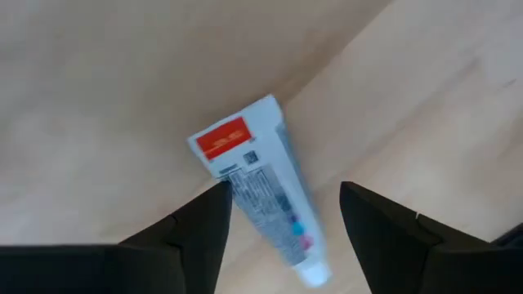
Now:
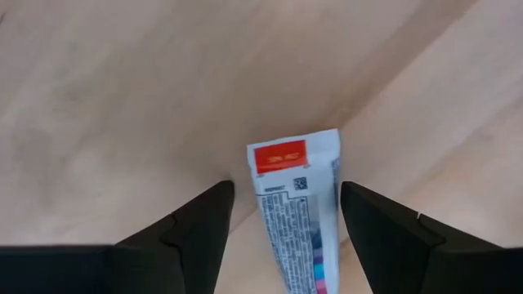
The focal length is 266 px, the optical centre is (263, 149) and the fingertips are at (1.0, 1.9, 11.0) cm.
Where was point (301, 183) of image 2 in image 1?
[251, 157]
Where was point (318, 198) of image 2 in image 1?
[273, 166]
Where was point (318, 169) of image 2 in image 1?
[264, 139]
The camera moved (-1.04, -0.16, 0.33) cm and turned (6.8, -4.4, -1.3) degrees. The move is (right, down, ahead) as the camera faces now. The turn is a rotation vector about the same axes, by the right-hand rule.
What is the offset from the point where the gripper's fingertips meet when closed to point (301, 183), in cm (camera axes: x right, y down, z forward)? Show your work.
Match in image 1: (251, 157)
Lens distortion: small
Corrected for the turn = (251, 157) rotated by (-6.8, 4.4, 1.3) degrees = (271, 189)
Parallax in x = 271 - 301 = -30 px
Pixels from centre = 271 - 263 = 8 px
Depth = (focal length * move right - pixels from centre * move ahead) / parallax = (266 * (-1.04) - 8 * 0.33) / (-30) = (-276.64 - 2.64) / (-30) = -279.28 / (-30) = 9.3 cm
Right of the camera = (x - centre x) * depth / focal length = (301 - 263) * 9.3 / 266 = 1.3 cm
Down from the camera = (y - centre y) * depth / focal length = (183 - 149) * 9.3 / 266 = 1.2 cm
Offset = (right, down, depth) - fingertips = (1.3, 1.2, 9.3) - (1.0, 1.9, 11.0) = (0.3, -0.7, -1.7) cm
If I closed now, would that point be between the fingertips? maybe
